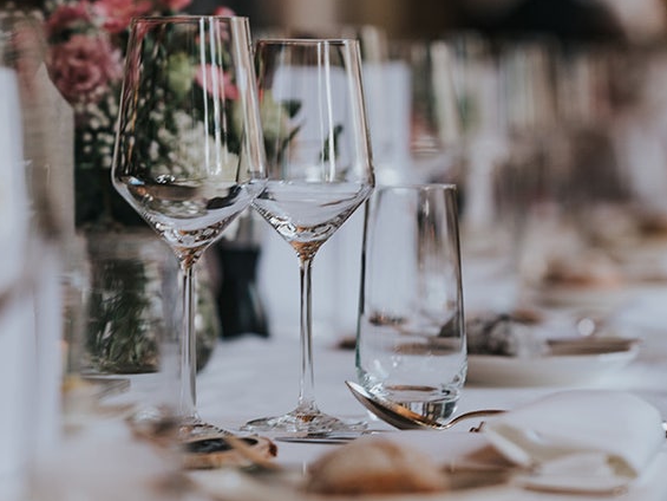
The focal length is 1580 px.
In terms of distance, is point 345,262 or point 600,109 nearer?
point 345,262

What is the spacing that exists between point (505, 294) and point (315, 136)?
0.78 meters

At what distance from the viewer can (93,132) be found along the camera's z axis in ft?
4.23

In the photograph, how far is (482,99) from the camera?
2.35 m

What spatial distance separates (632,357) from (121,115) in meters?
0.52

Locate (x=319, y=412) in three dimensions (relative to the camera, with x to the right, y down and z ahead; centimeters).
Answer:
(-1, 12, 115)

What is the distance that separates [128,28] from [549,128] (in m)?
1.68

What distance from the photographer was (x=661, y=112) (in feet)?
15.4

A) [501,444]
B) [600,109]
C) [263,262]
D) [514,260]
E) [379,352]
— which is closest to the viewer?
[501,444]

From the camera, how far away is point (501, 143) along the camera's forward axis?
2373 mm

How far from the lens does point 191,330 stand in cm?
108

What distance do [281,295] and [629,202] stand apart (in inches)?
68.8

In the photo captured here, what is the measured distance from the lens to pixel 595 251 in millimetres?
2444

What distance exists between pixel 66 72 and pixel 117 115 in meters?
0.05

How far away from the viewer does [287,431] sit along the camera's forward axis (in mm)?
1103

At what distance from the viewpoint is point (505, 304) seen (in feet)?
5.81

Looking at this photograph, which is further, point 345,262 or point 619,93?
point 619,93

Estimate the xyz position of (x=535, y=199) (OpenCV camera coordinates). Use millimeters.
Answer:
(365, -93, 2866)

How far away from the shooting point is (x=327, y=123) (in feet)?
3.79

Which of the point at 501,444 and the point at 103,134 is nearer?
the point at 501,444

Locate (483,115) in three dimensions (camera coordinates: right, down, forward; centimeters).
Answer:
(22, -20, 235)

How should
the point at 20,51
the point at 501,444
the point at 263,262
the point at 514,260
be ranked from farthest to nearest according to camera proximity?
the point at 514,260, the point at 263,262, the point at 501,444, the point at 20,51

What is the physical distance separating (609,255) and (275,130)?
52.1 inches
